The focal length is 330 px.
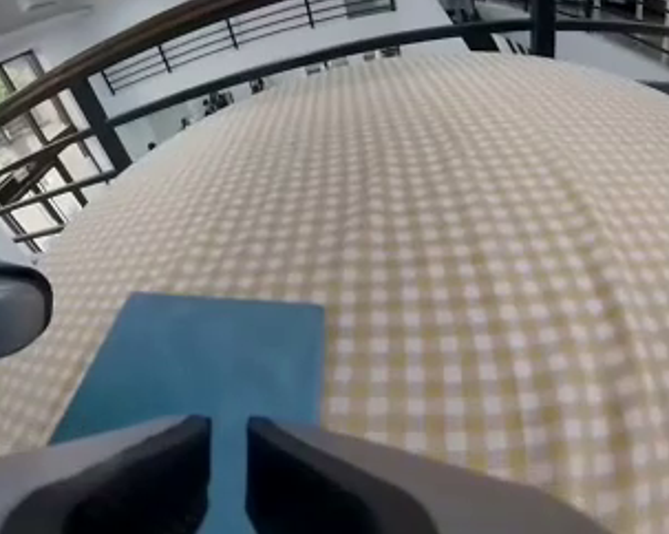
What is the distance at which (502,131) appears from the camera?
370 mm

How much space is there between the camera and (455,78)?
1.661 feet

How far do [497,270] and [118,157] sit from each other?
122.7cm

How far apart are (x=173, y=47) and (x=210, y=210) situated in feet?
23.049

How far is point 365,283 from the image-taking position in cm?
24.7

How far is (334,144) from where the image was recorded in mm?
405

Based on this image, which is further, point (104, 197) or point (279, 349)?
point (104, 197)

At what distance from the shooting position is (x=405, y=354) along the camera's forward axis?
206 millimetres

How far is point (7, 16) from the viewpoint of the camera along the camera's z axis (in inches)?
96.37

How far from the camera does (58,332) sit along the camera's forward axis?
9.58 inches

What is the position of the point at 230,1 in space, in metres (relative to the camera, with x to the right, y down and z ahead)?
(-0.212, -0.668, 0.662)

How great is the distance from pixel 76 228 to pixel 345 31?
6760mm

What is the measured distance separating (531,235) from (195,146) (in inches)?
18.58

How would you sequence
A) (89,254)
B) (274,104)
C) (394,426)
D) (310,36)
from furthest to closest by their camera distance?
(310,36) → (274,104) → (89,254) → (394,426)

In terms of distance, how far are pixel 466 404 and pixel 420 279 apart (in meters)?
0.092

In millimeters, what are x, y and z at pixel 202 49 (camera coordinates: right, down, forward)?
(-2304, -4266, 5329)

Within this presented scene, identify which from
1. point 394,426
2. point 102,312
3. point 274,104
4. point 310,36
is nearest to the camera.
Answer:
point 394,426

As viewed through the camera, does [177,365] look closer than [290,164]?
Yes

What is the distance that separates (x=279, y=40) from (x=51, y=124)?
4663mm

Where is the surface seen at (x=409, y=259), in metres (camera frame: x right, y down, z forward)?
(0.056, -0.006, 0.258)

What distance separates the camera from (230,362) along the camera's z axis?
0.206 m

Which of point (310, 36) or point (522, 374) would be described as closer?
point (522, 374)

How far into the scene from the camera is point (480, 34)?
0.803m
